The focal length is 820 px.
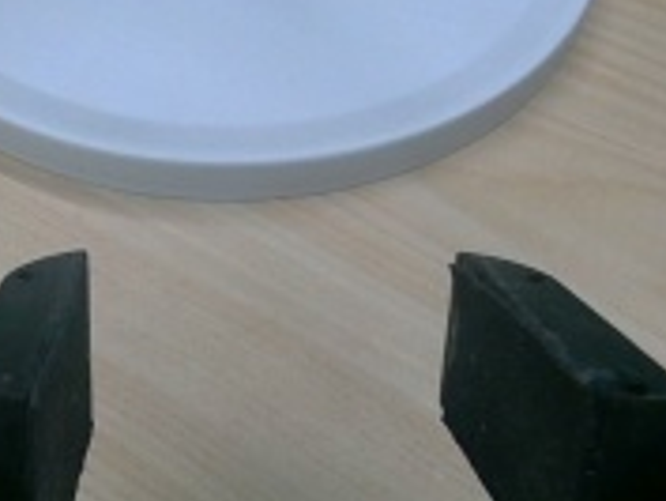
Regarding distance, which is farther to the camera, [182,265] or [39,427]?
[182,265]

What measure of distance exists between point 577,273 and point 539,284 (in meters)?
0.097

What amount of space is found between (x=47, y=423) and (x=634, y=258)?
0.149 meters

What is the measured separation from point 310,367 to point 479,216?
5.5 cm

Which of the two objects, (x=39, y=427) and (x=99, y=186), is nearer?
(x=39, y=427)

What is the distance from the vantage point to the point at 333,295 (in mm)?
174

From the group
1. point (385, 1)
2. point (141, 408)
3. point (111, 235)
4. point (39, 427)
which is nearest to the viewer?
point (39, 427)

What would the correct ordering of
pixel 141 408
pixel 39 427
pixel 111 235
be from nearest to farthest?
1. pixel 39 427
2. pixel 141 408
3. pixel 111 235

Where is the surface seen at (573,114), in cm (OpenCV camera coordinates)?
(5.7, -3.3, 21.2)

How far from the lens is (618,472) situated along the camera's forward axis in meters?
0.074

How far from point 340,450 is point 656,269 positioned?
82mm

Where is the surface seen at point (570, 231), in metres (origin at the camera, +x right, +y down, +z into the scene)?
(0.051, -0.004, 0.192)

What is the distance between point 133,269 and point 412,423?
65 mm

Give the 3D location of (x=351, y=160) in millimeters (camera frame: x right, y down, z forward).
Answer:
(3, -20, 183)

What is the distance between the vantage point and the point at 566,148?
205 mm

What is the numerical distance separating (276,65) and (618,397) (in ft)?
0.455

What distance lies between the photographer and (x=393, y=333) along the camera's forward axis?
17.2cm

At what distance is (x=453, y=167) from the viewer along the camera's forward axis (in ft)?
0.649

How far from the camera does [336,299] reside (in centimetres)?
17.4

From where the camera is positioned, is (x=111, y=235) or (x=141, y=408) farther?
(x=111, y=235)

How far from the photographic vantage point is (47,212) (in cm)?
17.6

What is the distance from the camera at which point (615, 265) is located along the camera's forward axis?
18.8 cm

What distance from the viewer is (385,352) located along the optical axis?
0.554 ft
